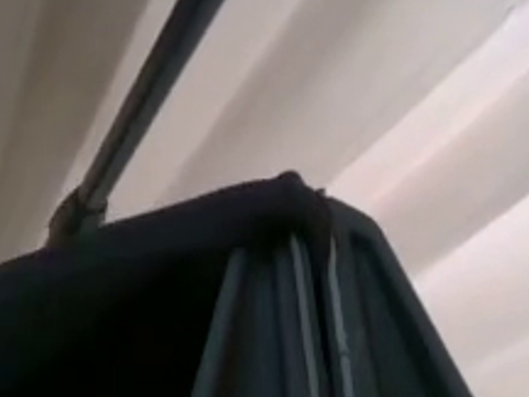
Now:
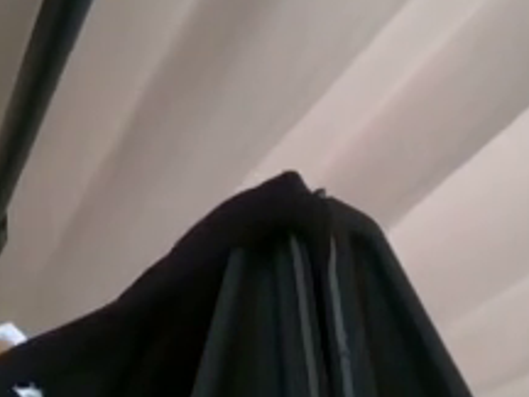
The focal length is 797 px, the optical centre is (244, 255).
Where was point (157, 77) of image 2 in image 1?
[244, 90]
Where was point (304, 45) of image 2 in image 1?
[388, 69]
